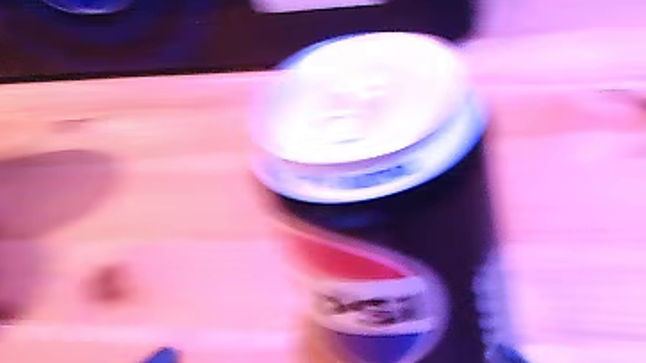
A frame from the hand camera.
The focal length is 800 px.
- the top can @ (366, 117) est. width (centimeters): 5.8
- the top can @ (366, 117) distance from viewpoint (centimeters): 20.3
